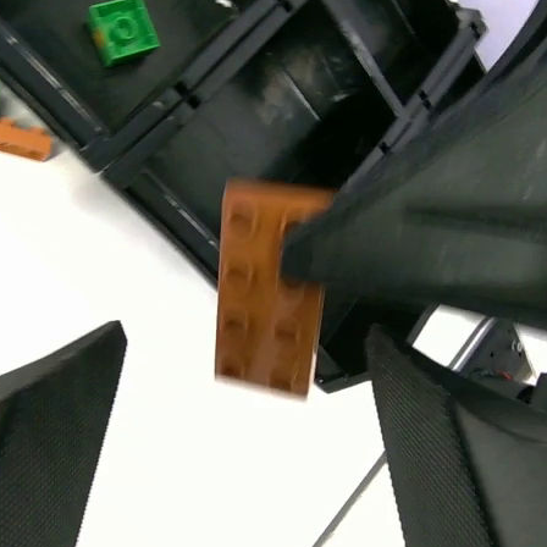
Q1. Is the green brick at column 120, row 23 leftward or rightward of the gripper?
A1. Left

Q2. Is the black divided tray at column 293, row 81 leftward or rightward of the gripper?
A2. Right

Q3. how far left-right is the orange lego at column 269, row 314 relative to the hand
A3. Right: 0.8 centimetres

